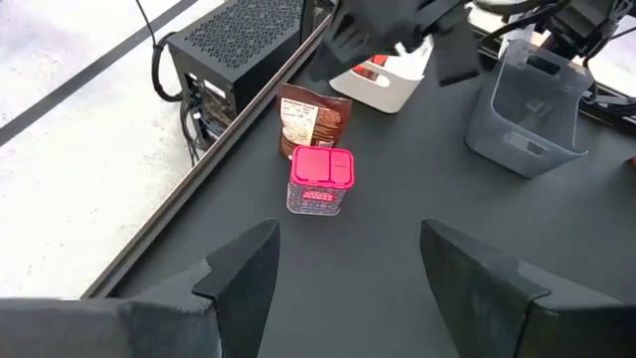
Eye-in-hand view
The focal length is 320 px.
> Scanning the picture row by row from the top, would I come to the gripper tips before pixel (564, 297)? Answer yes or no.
Yes.
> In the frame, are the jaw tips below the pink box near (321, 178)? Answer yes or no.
Yes.
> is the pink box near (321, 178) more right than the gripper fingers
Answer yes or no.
no
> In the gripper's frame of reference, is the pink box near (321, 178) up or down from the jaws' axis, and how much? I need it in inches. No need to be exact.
Down by 2 inches.
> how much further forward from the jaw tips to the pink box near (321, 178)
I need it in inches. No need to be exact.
About 9 inches.
